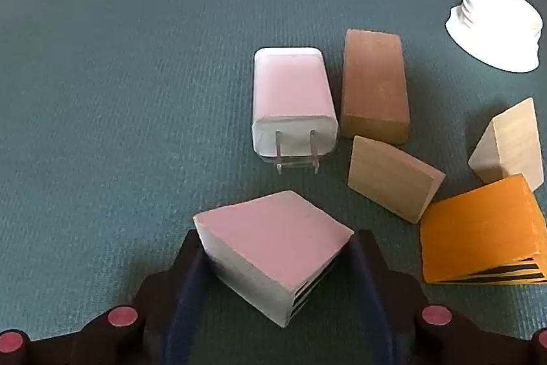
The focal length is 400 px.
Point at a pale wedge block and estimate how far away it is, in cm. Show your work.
Location: (275, 254)
Edges: (218, 207), (318, 280)
Size in pixels = √((318 − 218)² + (280 − 207)²) = 124 px
True size ≈ 3.3 cm
Depth = focal length × true size / size in pixels = 400 × 3.3 / 124 = 10.6 cm
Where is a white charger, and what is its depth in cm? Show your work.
Location: (292, 102)
Edges: (252, 106), (333, 106)
Size in pixels = 333 − 252 = 81 px
True size ≈ 2.9 cm
Depth = focal length × true size / size in pixels = 400 × 2.9 / 81 = 14.3 cm
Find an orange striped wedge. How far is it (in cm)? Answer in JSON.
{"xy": [485, 238], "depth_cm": 11.3}
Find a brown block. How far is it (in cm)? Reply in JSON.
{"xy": [375, 85], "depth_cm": 16.2}
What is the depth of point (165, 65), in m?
0.188
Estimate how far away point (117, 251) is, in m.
0.124
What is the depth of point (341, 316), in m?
0.114
